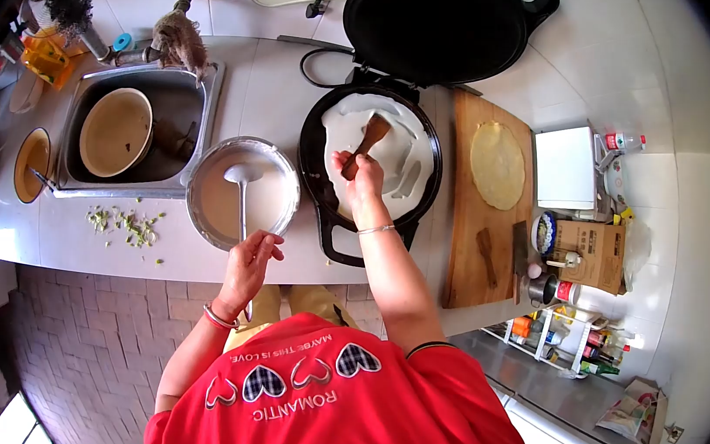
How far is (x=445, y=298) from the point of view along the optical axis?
28.80 inches

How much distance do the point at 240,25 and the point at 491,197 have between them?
0.850 meters

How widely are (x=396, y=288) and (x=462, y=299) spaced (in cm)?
46.5

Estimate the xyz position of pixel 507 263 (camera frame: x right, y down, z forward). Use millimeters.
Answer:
(530, 137, 815)

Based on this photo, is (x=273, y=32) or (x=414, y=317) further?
(x=273, y=32)

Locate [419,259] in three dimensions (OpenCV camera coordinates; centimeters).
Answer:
(17.7, 10.2, 71.4)

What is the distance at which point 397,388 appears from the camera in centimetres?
22.8

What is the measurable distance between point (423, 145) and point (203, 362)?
0.639 meters

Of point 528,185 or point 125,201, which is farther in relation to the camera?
point 528,185

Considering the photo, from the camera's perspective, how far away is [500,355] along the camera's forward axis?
1.296 m

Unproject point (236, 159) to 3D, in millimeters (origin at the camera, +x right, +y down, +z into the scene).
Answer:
(-239, -130, 499)

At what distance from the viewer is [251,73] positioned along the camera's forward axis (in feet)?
1.758

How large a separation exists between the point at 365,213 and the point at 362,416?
1.027ft

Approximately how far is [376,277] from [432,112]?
1.748 feet

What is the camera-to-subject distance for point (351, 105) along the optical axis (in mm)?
564

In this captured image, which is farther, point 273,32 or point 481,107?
point 481,107

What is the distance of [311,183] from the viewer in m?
0.530

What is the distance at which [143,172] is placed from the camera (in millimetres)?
552

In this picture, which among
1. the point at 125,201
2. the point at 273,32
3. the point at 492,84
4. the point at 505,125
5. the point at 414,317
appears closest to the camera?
the point at 414,317

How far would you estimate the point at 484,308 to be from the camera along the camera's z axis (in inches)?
48.49

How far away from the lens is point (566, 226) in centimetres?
92.7

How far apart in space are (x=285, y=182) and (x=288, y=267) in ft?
0.608

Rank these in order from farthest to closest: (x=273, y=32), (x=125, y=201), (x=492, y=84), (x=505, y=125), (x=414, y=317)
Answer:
(x=505, y=125)
(x=492, y=84)
(x=273, y=32)
(x=125, y=201)
(x=414, y=317)
